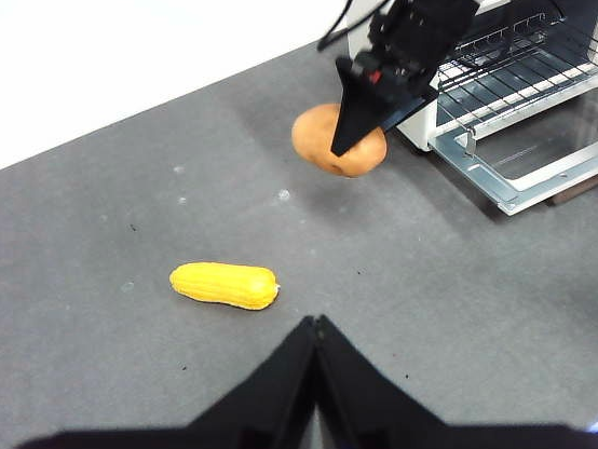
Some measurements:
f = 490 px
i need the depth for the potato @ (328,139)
approximately 47.6 cm
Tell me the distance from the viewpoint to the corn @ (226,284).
approximately 54.3 cm
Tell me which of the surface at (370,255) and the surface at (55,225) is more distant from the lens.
the surface at (55,225)
